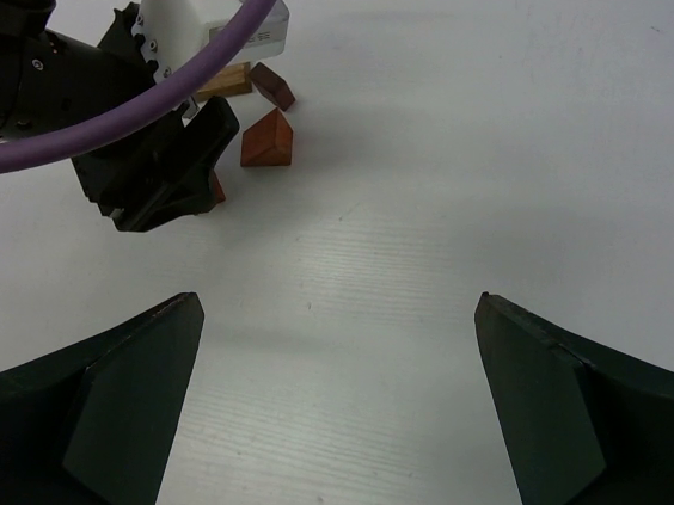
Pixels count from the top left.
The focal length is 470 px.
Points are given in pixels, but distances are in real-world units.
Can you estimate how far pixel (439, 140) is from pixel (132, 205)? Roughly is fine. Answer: That's roughly 215 millimetres.
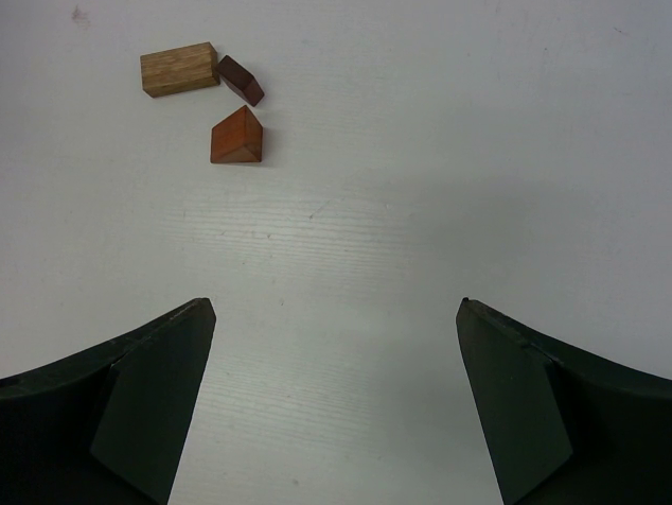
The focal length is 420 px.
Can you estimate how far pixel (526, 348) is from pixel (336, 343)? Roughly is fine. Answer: That's roughly 220 millimetres.
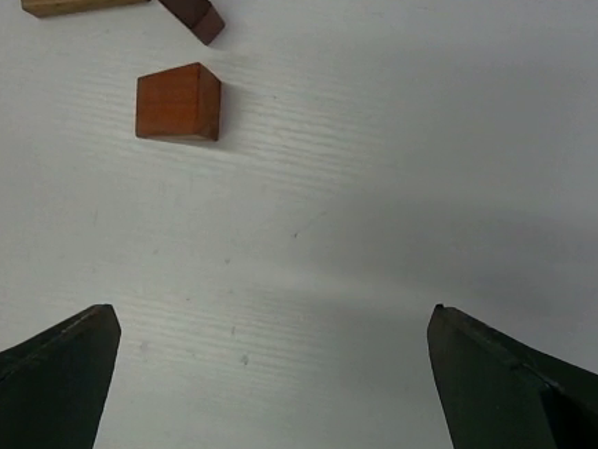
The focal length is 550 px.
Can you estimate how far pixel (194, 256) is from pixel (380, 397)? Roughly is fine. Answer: That's roughly 114 millimetres.
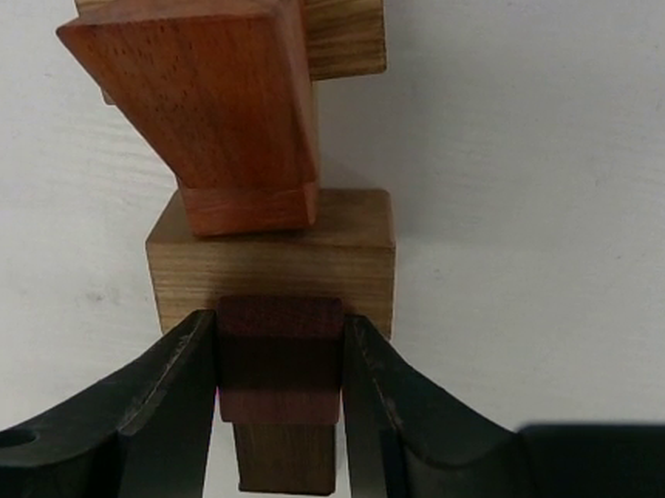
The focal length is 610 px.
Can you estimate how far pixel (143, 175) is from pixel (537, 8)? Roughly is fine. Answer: That's roughly 107 millimetres.
